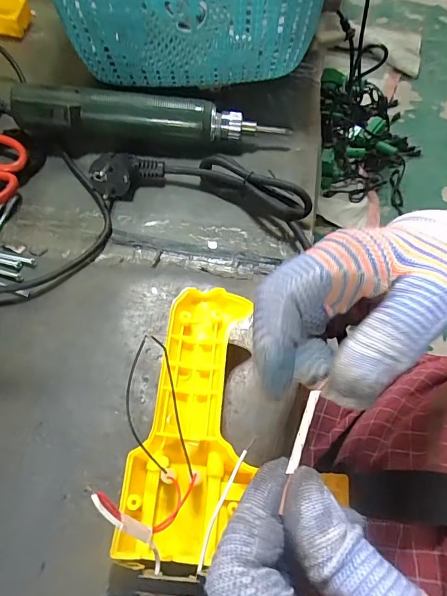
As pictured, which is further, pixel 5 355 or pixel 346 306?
pixel 5 355

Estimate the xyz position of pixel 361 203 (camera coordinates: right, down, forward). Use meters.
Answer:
(0.477, -0.326, 1.397)

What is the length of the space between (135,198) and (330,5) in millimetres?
436

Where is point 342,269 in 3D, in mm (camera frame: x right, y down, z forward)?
(50, -12, 171)

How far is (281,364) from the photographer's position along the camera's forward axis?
160mm

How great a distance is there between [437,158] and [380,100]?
1.029ft

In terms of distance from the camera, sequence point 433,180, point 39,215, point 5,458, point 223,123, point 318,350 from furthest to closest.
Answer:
point 433,180 → point 223,123 → point 39,215 → point 5,458 → point 318,350

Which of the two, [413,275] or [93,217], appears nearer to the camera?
[413,275]

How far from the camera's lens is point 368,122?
1490 millimetres

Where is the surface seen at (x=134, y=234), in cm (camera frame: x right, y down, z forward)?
(-7.4, -5.2, 33.5)

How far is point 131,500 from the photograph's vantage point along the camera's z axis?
0.691 ft

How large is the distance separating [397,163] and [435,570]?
1.503 m

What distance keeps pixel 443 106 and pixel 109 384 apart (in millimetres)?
1959

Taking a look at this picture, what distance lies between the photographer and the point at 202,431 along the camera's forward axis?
9.04 inches

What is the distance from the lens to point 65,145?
38.3 centimetres

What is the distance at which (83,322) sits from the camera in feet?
0.934

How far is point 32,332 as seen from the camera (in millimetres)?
281

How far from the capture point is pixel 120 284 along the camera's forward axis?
30.7 cm

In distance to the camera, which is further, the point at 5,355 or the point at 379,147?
the point at 379,147

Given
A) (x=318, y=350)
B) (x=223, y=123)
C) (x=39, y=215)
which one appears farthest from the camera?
(x=223, y=123)

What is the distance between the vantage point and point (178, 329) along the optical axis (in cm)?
25.4

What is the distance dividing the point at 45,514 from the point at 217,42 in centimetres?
40.4

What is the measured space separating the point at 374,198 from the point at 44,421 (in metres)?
1.392
